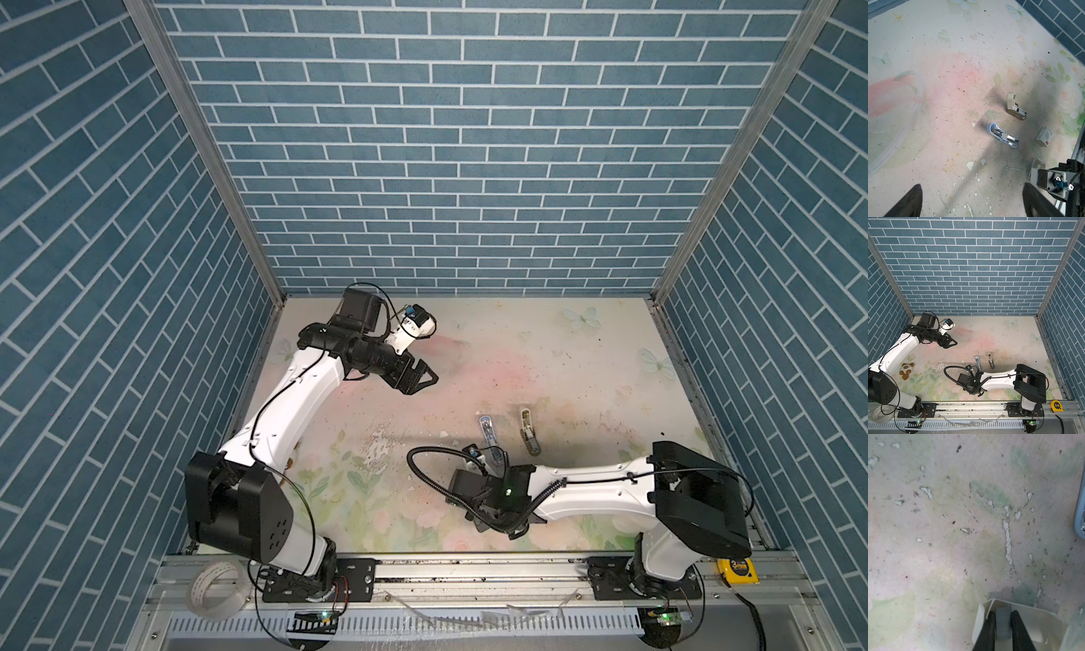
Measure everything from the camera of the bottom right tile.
Q1. What's the front-to-back distance from the grey staple strip at (1002, 623) to the point at (871, 509), relative to the camera? Tell me briefly.
A1. By about 0.023 m.

Q2. What distance is there between the point at (902, 603) and the grey staple strip at (1002, 623)? Tell me briefly.
A2. 0.079 m

Q3. What's the distance from my viewpoint to the point at (1023, 524)? Tell me briefly.
A3. Close to 0.090 m.

Q4. Let me check the distance from the point at (988, 529) to the point at (1029, 535). Tell me briefly.
A4. Straight line: 0.032 m.

Q5. From this vantage point, how far off is the point at (988, 529)? Tell me briefly.
A5. About 0.094 m from the camera.

Q6. quick check: the point at (1074, 456) or the point at (902, 603) closer to cam? Tell me briefly.
A6. The point at (1074, 456), it seems.

Q7. Between the point at (911, 539) and the point at (1023, 524), what's the distance? Tell me briefly.
A7. roughly 0.086 m

